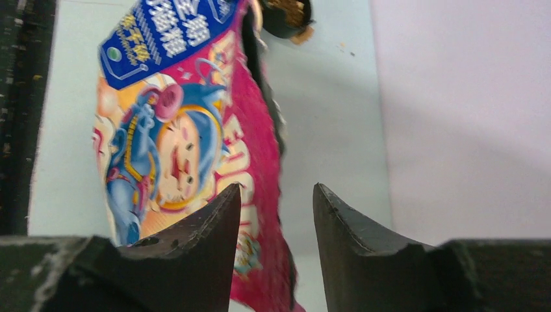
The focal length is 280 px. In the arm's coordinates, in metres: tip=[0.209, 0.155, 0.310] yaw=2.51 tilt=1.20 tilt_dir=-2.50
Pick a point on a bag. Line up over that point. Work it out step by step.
Bag: pixel (186, 136)
Spot straight below the gripper: (144, 207)
Gap right in the picture: about -0.017 m, ignoring height (the point only appears right of the landing spot because of the viewpoint)
Gap up in the picture: about 0.049 m
Picture right, in the arm's axes = (cos(yaw), sin(yaw)) = (cos(2.51), sin(2.51)) = (-0.807, 0.590)
Picture up, in the arm's axes = (-sin(yaw), cos(yaw)) = (-0.590, -0.807)
Move = gap right * picture right + gap up * picture up = -0.017 * (-0.807, 0.590) + 0.049 * (-0.590, -0.807) = (-0.015, -0.050) m
Target = tip + move = (0.209, 0.155) + (-0.015, -0.050) = (0.194, 0.105) m
Distance to move = sqrt((-0.015)^2 + (-0.050)^2) = 0.052 m
Lined up before moving (within 0.02 m)? 0.052 >= 0.02, so no
